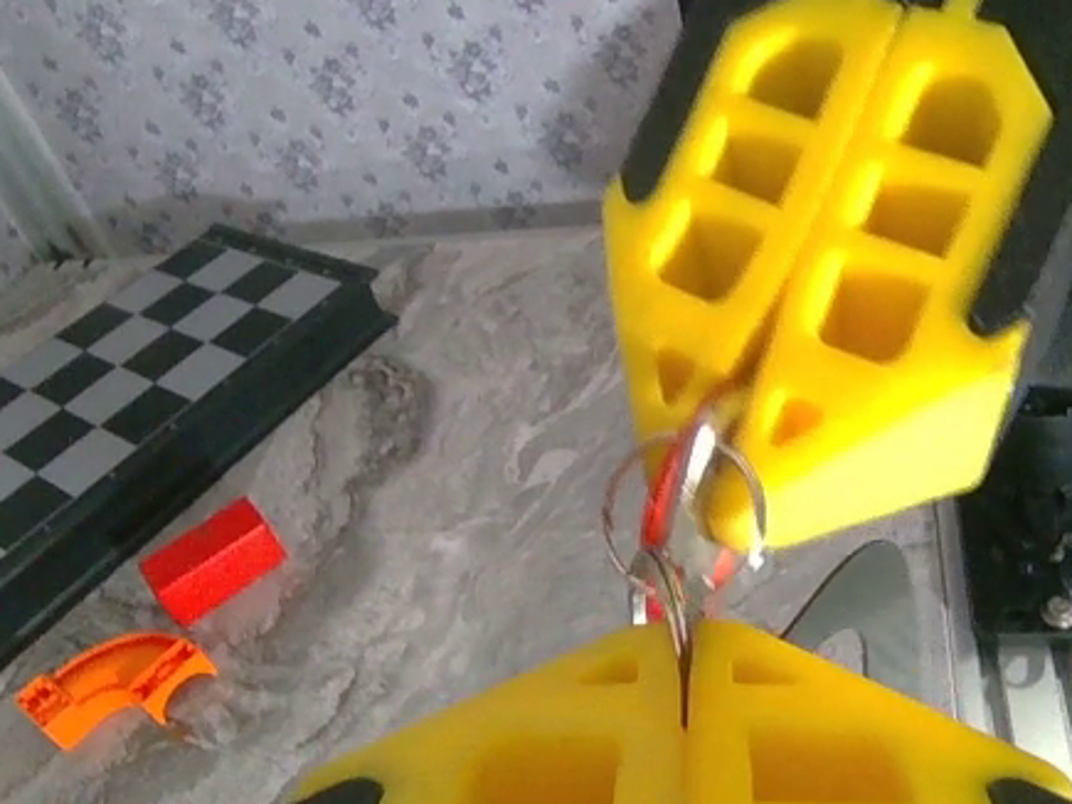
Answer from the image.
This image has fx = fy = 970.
Query: Hey, how wide's the red block at column 198, row 570 (cm)?
Result: 3.8 cm
Query: How far off is the checkerboard at column 89, row 442 from whoever took this picture (cm)?
Result: 54.7 cm
